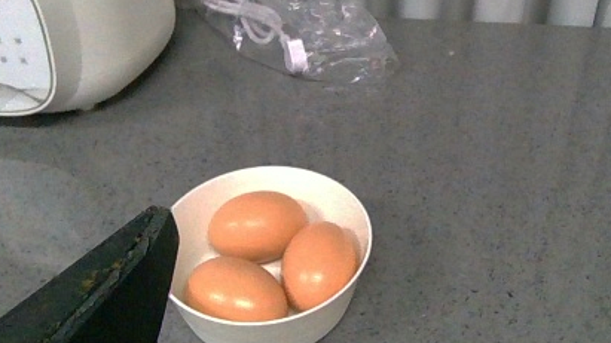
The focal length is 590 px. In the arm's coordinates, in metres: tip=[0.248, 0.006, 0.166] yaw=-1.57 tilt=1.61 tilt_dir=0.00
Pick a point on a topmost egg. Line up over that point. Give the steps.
Topmost egg: at (253, 227)
Where the gripper would land: below the picture
Offset right in the picture ~ -0.071 m
Offset up in the picture ~ 0.187 m
Picture right, in the arm's axes = (cos(yaw), sin(yaw)) = (cos(-1.57), sin(-1.57)) = (0.001, -1.000)
Picture up, in the arm's axes = (-sin(yaw), cos(yaw)) = (1.000, 0.001)
Move = offset right * picture right + offset up * picture up = -0.071 * (0.001, -1.000) + 0.187 * (1.000, 0.001) = (0.187, 0.071) m
Goal = tip + move = (0.248, 0.006) + (0.187, 0.071) = (0.435, 0.077) m
Distance to move = sqrt(0.187**2 + 0.071**2) = 0.200 m
Lined up to begin with (within 0.02 m)? 0.200 >= 0.02, so no
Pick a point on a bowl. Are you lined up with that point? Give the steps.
Bowl: at (321, 196)
Where the gripper would land: below the picture
Offset right in the picture ~ -0.034 m
Offset up in the picture ~ 0.216 m
Picture right, in the arm's axes = (cos(yaw), sin(yaw)) = (cos(-1.57), sin(-1.57)) = (0.001, -1.000)
Picture up, in the arm's axes = (-sin(yaw), cos(yaw)) = (1.000, 0.001)
Move = offset right * picture right + offset up * picture up = -0.034 * (0.001, -1.000) + 0.216 * (1.000, 0.001) = (0.216, 0.034) m
Goal = tip + move = (0.248, 0.006) + (0.216, 0.034) = (0.464, 0.040) m
Distance to move = sqrt(0.216**2 + 0.034**2) = 0.219 m
Lined up (within 0.02 m)? 0.219 >= 0.02, so no
